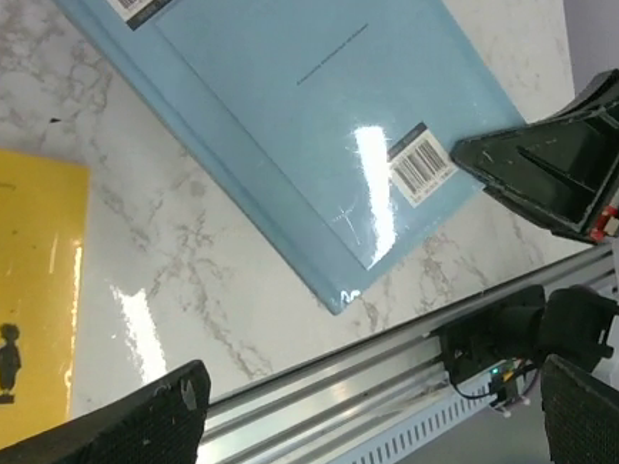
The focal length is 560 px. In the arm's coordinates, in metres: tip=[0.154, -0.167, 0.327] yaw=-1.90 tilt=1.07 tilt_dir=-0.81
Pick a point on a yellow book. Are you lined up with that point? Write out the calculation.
Yellow book: at (0, 214)
Where the gripper would land if lowered vertically: (84, 327)
Gap right in the picture ≈ -0.053 m
Gap up in the picture ≈ 0.074 m
Picture right, in the arm's axes = (cos(yaw), sin(yaw)) = (cos(-1.90), sin(-1.90)) = (-0.323, -0.946)
Picture up, in the arm's axes = (-sin(yaw), cos(yaw)) = (0.946, -0.323)
Move = gap right * picture right + gap up * picture up = -0.053 * (-0.323, -0.946) + 0.074 * (0.946, -0.323) = (0.087, 0.026) m
Target = tip + move = (0.154, -0.167) + (0.087, 0.026) = (0.241, -0.141) m
Distance to move = sqrt(0.087^2 + 0.026^2) = 0.091 m
Lined up (within 0.02 m)? 0.091 >= 0.02, so no
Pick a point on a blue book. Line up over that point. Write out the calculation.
Blue book: at (317, 76)
Where the gripper would land if lowered vertically: (84, 327)
Gap right in the picture ≈ 0.056 m
Gap up in the picture ≈ 0.126 m
Picture right, in the arm's axes = (cos(yaw), sin(yaw)) = (cos(-1.90), sin(-1.90)) = (-0.323, -0.946)
Picture up, in the arm's axes = (-sin(yaw), cos(yaw)) = (0.946, -0.323)
Move = gap right * picture right + gap up * picture up = 0.056 * (-0.323, -0.946) + 0.126 * (0.946, -0.323) = (0.101, -0.094) m
Target = tip + move = (0.154, -0.167) + (0.101, -0.094) = (0.255, -0.261) m
Distance to move = sqrt(0.101^2 + (-0.094)^2) = 0.138 m
Lined up already (within 0.02 m)? 0.138 >= 0.02, so no
